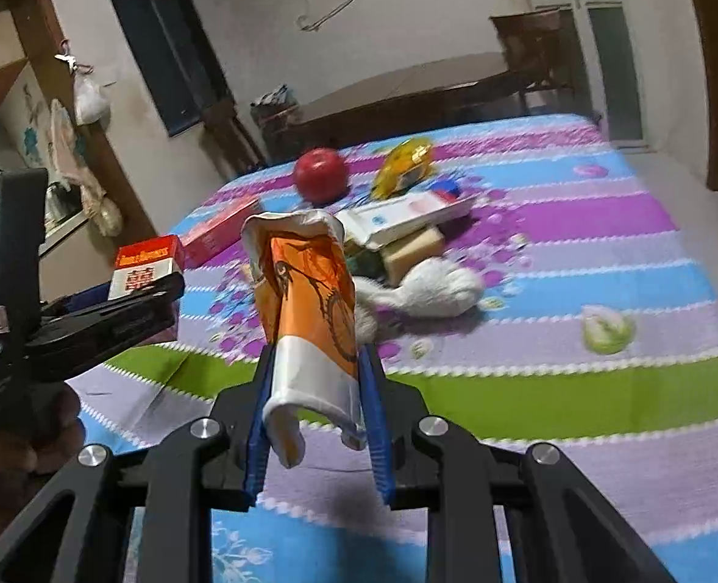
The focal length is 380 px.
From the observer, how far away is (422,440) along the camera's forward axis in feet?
0.26

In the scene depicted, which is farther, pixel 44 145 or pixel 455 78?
pixel 44 145

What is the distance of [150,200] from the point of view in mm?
1490

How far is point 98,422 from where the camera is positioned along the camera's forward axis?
10.79 inches

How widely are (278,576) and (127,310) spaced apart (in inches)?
6.06

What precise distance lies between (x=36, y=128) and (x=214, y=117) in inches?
41.22

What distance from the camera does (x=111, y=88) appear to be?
123.6cm

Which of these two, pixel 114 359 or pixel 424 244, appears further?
pixel 114 359

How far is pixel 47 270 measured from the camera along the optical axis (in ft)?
4.04

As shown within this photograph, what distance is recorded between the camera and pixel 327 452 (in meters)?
0.20

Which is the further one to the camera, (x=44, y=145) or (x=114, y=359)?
(x=44, y=145)

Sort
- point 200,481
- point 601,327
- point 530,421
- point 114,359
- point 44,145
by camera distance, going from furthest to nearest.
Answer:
point 44,145
point 114,359
point 601,327
point 530,421
point 200,481

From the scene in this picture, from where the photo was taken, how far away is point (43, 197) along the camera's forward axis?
0.12m

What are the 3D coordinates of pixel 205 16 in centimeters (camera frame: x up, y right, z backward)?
(189.7, -101.6, -190.0)

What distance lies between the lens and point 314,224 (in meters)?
0.13

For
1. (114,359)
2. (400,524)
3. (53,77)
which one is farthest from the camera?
(53,77)

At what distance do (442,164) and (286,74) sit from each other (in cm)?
215.9

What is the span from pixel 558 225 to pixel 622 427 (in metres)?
0.22

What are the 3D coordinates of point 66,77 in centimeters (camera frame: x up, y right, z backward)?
(90.7, -123.1, -102.1)

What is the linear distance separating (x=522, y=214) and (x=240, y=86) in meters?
2.54

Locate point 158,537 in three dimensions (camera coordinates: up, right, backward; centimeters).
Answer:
(-4.2, -3.2, -4.5)

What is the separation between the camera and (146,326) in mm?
171

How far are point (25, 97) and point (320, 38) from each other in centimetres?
181.4
